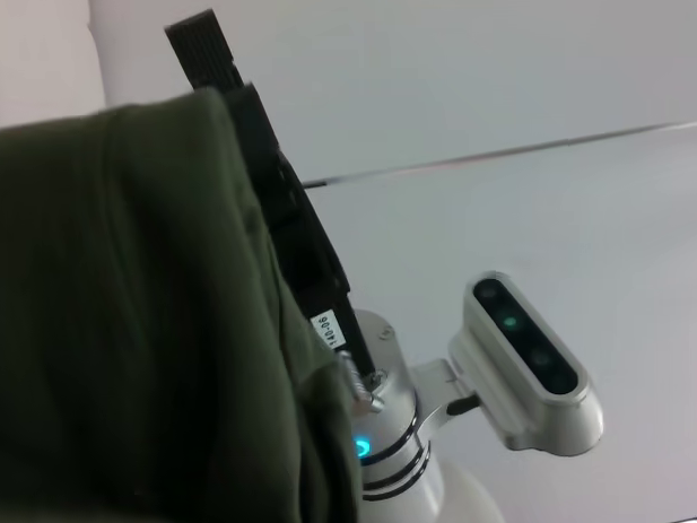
### Roughly how far is the spot at pixel <462, 59> from the spot at pixel <653, 190> in the actual scene, in centimeters? A rough figure will do. Reply in plain English.
It's about 20 cm.

### Quick check: how far is the spot at pixel <15, 105> from the spot at pixel <560, 305>, in centimeters? A rough figure will do. Reply in plain English.
It comes to 44 cm.

### Camera distance of the spot at pixel <653, 190>, in centimeters? A rough figure will do. Reply in plain English.
Maybe 61 cm.

### Can you tell if the spot at pixel <462, 59> is closer to the camera than the spot at pixel <15, 105>? Yes or no?
no

### What's the camera depth reading for the spot at pixel <513, 72>, in centimeters? A rough figure will do. Reply in plain English.
Depth: 62 cm.

